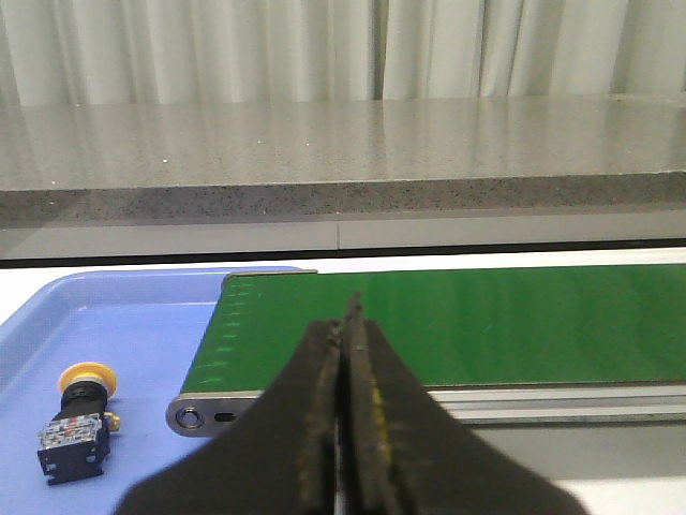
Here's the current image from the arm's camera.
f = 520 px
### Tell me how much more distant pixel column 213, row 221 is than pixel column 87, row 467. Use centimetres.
about 28.4cm

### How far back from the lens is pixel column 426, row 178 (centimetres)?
about 60.1cm

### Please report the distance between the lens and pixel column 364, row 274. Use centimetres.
about 43.6cm

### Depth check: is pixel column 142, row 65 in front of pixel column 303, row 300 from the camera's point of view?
no

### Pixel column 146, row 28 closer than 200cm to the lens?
yes

